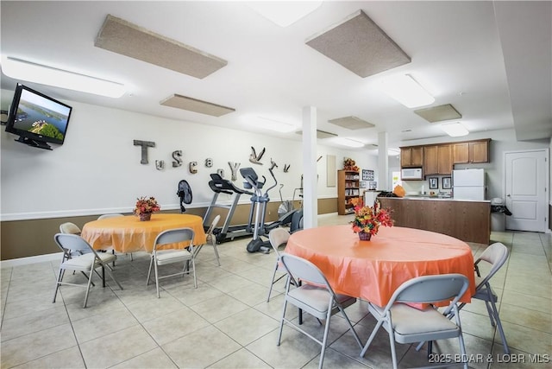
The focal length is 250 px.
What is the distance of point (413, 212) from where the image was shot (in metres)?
6.18

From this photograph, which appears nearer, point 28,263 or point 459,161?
point 28,263

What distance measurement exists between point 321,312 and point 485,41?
10.2 ft

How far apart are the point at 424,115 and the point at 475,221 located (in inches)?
98.5

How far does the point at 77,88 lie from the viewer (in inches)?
145

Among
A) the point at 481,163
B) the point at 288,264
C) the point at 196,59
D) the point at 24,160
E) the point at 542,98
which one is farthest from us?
the point at 481,163

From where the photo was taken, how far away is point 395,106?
4.87 meters

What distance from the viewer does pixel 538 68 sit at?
2541 mm

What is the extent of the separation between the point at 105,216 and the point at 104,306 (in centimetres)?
194

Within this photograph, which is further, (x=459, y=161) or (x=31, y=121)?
(x=459, y=161)

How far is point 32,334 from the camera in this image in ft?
7.57

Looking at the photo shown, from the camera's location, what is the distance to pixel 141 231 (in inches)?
128

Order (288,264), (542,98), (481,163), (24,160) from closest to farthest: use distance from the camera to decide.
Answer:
(288,264)
(542,98)
(24,160)
(481,163)

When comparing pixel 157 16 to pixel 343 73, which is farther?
pixel 343 73

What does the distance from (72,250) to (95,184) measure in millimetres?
2283

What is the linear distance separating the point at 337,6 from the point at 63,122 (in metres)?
4.60

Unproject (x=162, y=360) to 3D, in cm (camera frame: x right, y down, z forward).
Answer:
(-88, 136, 195)

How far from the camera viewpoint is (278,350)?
6.78ft

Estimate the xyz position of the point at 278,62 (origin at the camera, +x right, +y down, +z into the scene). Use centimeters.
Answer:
(3, -151, 312)

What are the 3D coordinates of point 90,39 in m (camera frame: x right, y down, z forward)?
(-1.92, -1.50, 2.62)

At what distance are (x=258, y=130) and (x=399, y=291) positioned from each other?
6.09m

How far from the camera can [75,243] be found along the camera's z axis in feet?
9.27

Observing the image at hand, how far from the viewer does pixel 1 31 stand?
2477 mm
